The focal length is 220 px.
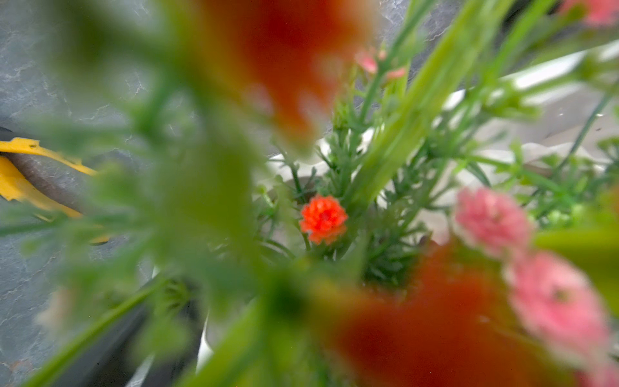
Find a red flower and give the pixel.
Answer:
[323,218]

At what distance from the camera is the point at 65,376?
0.05 m

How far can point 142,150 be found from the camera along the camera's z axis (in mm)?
52
